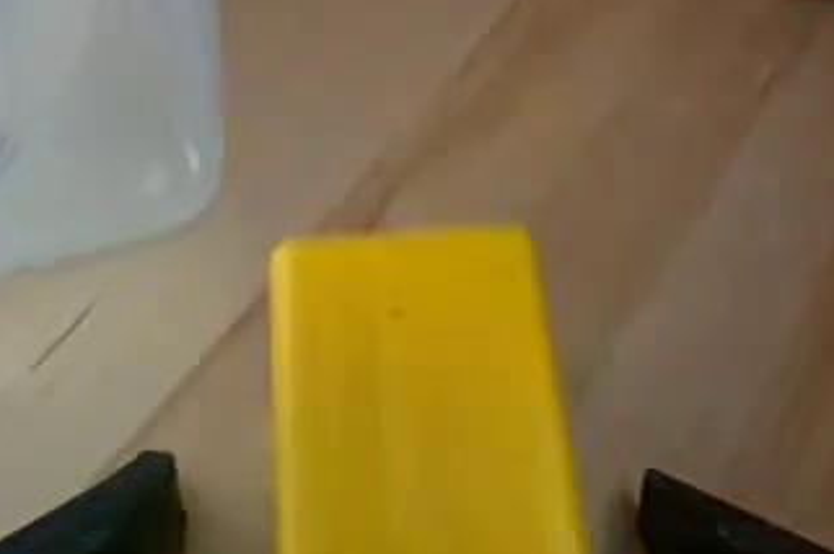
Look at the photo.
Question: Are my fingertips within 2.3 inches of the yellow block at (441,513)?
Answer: yes

